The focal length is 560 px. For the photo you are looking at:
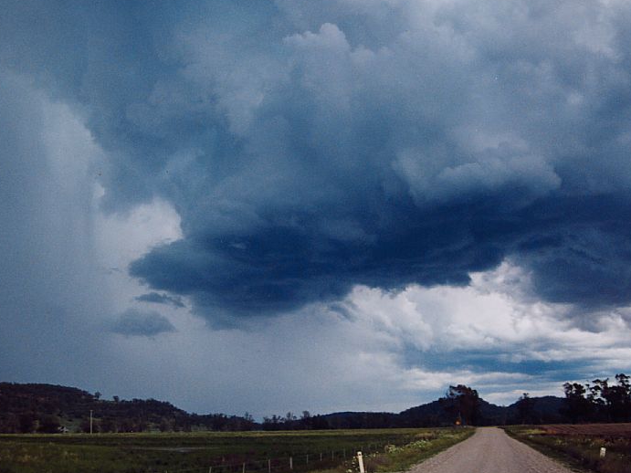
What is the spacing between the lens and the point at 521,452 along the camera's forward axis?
159ft

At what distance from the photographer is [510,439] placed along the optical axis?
7999 centimetres

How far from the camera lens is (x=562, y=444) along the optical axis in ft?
185

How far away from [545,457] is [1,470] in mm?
43517

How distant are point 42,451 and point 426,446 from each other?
4295 cm

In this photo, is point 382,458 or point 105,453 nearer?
point 382,458

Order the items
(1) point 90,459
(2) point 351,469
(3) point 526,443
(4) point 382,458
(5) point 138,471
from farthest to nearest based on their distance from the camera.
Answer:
(3) point 526,443, (1) point 90,459, (5) point 138,471, (4) point 382,458, (2) point 351,469

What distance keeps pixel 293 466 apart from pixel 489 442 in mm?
35574

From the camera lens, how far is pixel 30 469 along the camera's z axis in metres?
47.0

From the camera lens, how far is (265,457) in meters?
62.2

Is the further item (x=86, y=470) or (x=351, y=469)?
(x=86, y=470)

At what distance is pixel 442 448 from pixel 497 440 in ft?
67.9

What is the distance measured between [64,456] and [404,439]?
144ft

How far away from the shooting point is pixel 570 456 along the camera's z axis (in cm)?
4423

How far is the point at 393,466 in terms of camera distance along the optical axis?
35575 millimetres

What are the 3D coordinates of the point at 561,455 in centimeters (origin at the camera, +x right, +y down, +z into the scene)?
(1965, 1751, 4586)

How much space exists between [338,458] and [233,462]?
16128 millimetres

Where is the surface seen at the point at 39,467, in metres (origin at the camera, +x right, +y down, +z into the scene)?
(-24.60, 20.53, 49.43)

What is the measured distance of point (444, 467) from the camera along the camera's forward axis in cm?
3359

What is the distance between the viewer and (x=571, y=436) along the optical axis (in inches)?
2981

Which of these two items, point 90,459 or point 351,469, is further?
point 90,459

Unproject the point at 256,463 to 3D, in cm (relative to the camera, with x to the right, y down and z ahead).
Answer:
(-519, 1969, 4881)

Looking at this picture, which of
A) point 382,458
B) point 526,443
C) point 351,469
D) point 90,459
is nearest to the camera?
point 351,469
